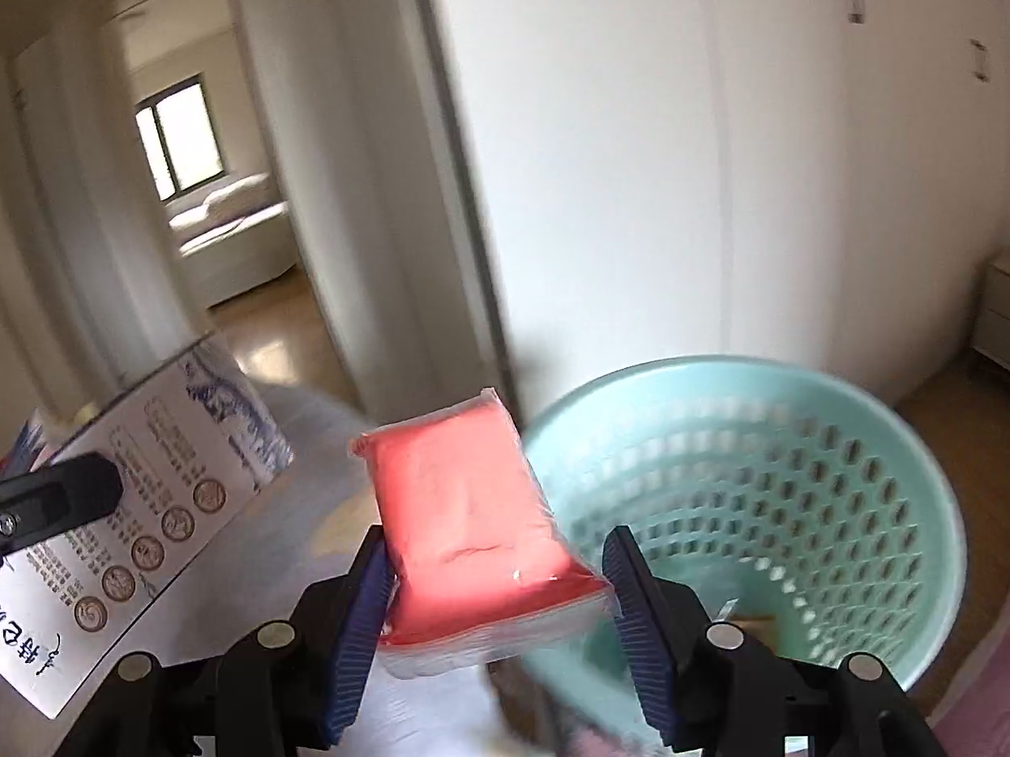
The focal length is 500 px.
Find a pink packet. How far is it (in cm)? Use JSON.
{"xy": [472, 525], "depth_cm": 11.2}
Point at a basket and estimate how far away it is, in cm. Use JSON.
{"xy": [772, 484], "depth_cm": 35.1}
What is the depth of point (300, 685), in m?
0.07
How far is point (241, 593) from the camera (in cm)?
22.3
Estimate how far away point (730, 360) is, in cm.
32.4
